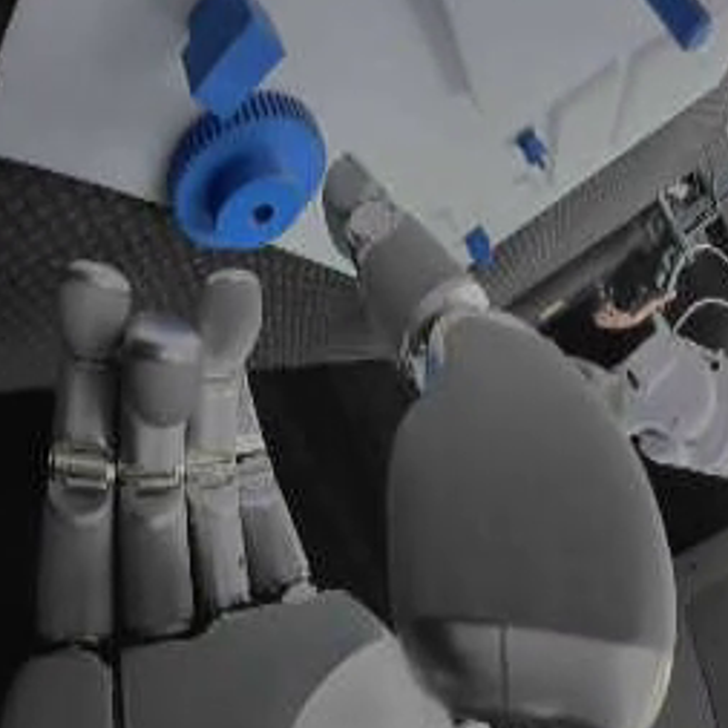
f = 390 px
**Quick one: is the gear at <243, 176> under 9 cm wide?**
yes

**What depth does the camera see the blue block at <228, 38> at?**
7.3 cm

